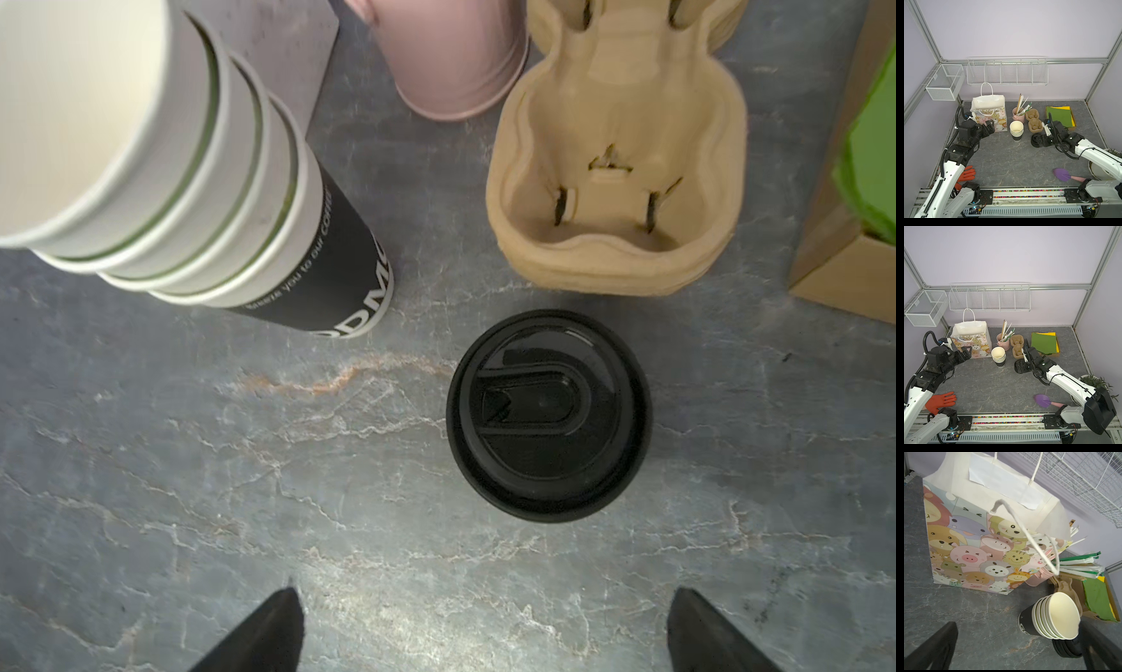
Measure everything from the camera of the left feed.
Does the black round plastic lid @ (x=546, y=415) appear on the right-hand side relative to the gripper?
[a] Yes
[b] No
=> [a]
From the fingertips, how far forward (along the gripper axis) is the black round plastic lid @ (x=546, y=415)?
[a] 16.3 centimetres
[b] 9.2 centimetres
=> [b]
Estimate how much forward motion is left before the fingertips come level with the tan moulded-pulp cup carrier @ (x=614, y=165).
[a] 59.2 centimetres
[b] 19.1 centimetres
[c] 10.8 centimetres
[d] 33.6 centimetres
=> [b]
